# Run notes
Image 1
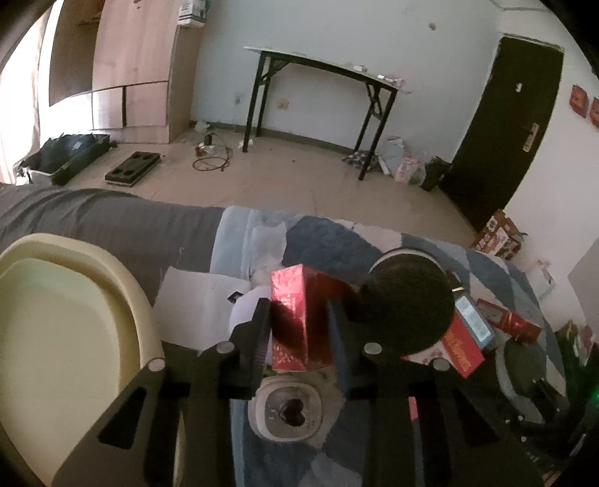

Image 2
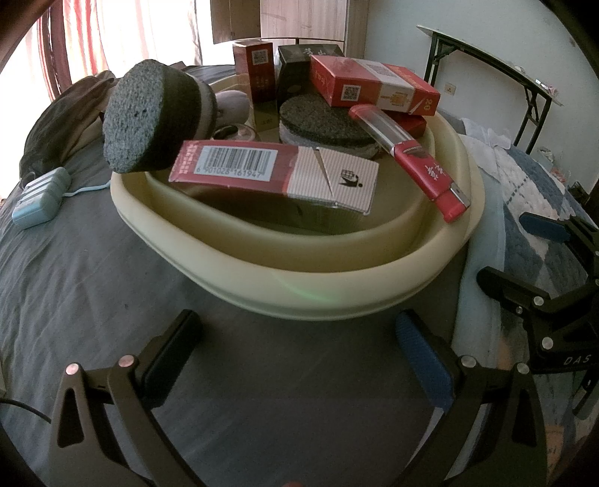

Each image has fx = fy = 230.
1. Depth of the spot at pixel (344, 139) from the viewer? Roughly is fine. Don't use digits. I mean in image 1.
one hundred ninety-two centimetres
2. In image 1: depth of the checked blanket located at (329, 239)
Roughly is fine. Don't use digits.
twenty-seven centimetres
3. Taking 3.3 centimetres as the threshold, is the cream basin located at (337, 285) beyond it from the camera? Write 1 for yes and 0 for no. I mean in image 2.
1
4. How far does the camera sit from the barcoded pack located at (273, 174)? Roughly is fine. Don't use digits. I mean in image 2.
nine centimetres
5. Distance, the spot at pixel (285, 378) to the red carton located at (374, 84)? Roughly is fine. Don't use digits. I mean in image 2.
eighteen centimetres
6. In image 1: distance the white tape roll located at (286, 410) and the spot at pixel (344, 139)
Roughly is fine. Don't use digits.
two hundred seventeen centimetres
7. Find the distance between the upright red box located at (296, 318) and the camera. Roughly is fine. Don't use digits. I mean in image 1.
eleven centimetres
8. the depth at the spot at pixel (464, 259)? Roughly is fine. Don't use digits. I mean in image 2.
sixteen centimetres
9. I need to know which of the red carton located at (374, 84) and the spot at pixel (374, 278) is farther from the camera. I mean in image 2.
the red carton located at (374, 84)
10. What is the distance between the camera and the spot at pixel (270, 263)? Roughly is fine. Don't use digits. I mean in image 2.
nine centimetres
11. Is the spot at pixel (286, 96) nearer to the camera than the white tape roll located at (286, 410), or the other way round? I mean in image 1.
the white tape roll located at (286, 410)
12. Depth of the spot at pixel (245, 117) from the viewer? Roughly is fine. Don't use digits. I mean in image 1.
one hundred seventy-five centimetres
